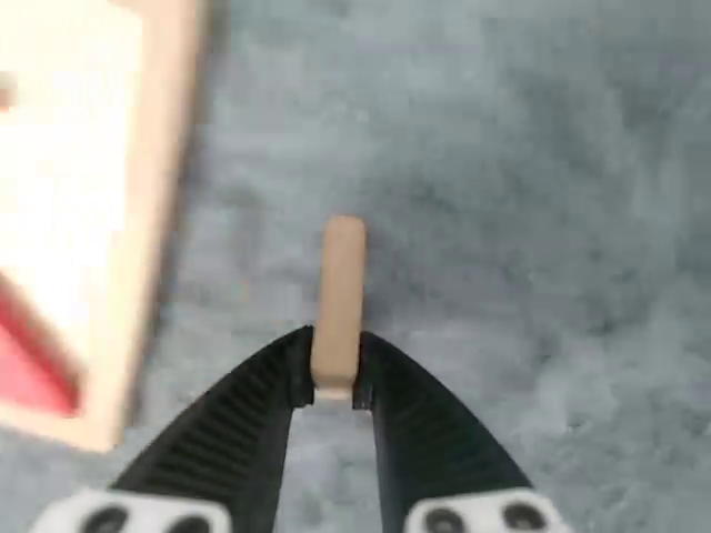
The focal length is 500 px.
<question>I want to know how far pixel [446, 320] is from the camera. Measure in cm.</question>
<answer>Roughly 13.0 cm from the viewpoint.</answer>
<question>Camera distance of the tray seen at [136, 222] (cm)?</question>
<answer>Estimated at 11.7 cm.</answer>
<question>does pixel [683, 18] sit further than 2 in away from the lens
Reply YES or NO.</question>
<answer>YES</answer>
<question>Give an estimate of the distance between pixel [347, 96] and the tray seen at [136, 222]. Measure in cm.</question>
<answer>Roughly 5.7 cm.</answer>
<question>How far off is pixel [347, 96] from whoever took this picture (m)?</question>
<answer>Estimated at 0.108 m.</answer>
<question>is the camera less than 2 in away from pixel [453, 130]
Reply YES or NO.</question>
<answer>NO</answer>
